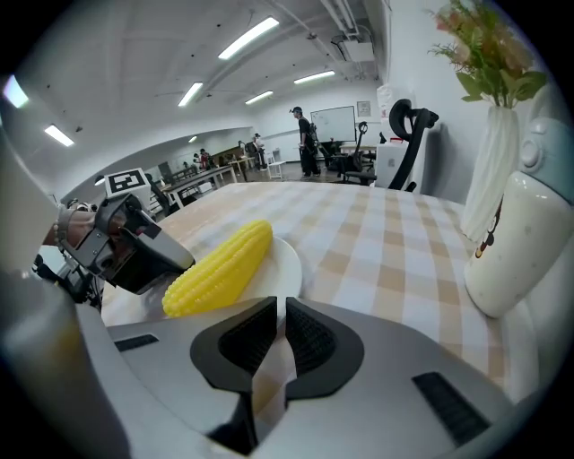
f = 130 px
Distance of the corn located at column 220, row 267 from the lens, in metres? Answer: The depth is 0.114 metres.
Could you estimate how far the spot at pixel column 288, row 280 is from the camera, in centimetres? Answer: Somewhere near 13.4 centimetres.
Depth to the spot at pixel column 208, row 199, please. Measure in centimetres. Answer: The spot at pixel column 208, row 199 sits about 44.8 centimetres away.
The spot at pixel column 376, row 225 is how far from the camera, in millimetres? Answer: I'd estimate 178 millimetres.
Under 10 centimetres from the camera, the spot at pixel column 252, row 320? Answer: Yes
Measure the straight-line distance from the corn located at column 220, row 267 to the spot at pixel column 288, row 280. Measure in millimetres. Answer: Best guess: 68 millimetres.
